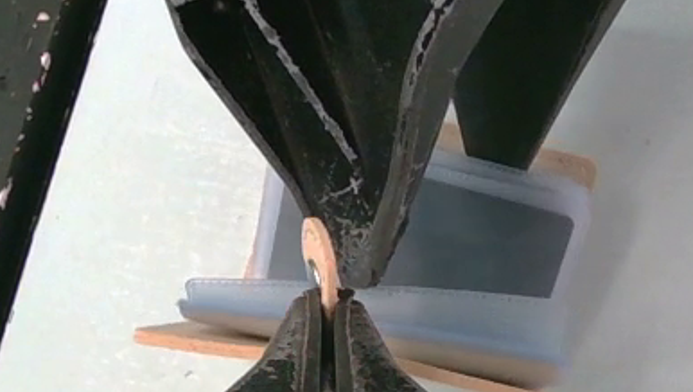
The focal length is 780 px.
**Question:** Is pixel (605, 47) or is pixel (293, 387) the farther one from the camera? Tell me briefly.
**Answer:** pixel (605, 47)

**Question:** Am I right that pixel (377, 62) is closer to the camera than pixel (209, 123), or not?
**Answer:** Yes

**Question:** How far from the camera would you say pixel (577, 349) is? Tell me briefly.
**Answer:** Maybe 9.7 inches.

**Question:** Give the depth of pixel (320, 94) relative to the camera. Tell me briefly.
**Answer:** Looks like 6.3 inches.

